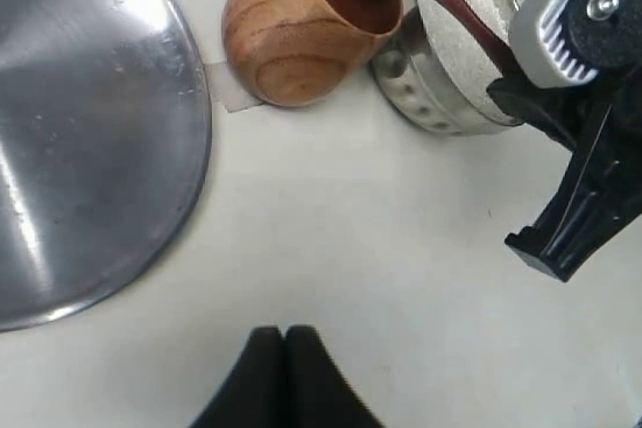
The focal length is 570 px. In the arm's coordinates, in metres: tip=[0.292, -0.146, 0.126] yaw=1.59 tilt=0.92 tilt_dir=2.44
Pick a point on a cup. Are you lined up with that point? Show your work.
Cup: pixel (303, 25)
Going straight down, the gripper lands at: (49, 377)
Offset right in the picture: about 0.077 m
Offset up in the picture: about 0.155 m
Picture right, in the arm's axes = (cos(yaw), sin(yaw)) = (cos(1.59), sin(1.59)) = (-0.019, 1.000)
Picture up, in the arm's axes = (-sin(yaw), cos(yaw)) = (-1.000, -0.019)
Move = offset right * picture right + offset up * picture up = 0.077 * (-0.019, 1.000) + 0.155 * (-1.000, -0.019) = (-0.156, 0.074) m
Goal = tip + move = (0.292, -0.146) + (-0.156, 0.074) = (0.136, -0.072) m
Length of the move = sqrt((-0.156)^2 + 0.074^2) = 0.173 m
Lined up (within 0.02 m)? 0.173 >= 0.02, so no
